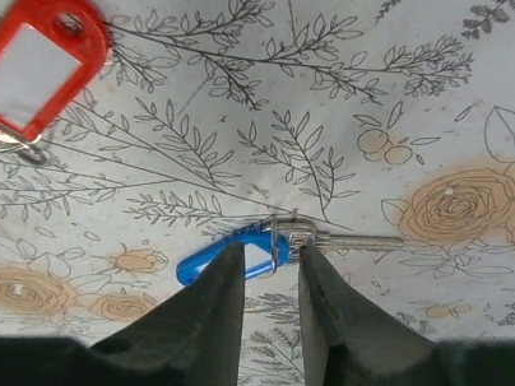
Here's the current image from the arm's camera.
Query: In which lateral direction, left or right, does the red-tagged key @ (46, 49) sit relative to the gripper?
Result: left
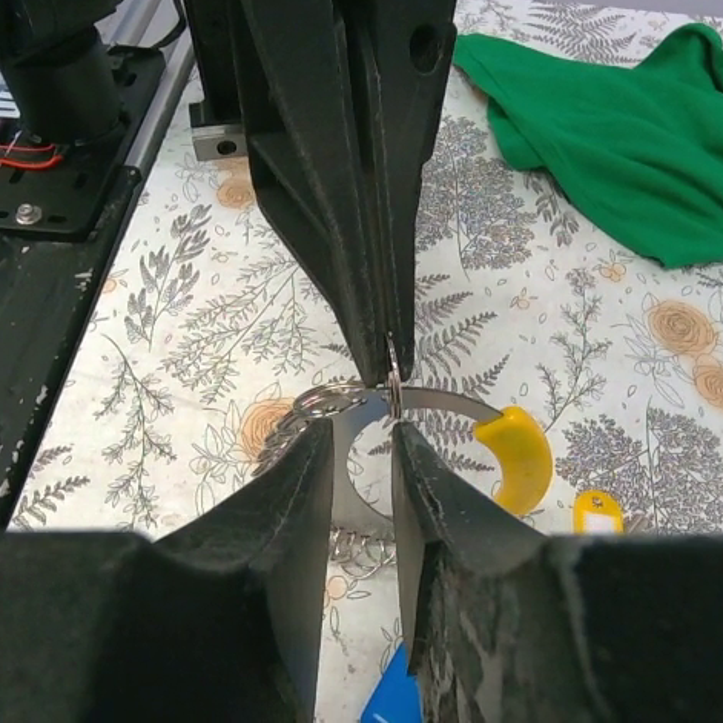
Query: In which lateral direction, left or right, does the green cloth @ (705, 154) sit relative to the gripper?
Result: right
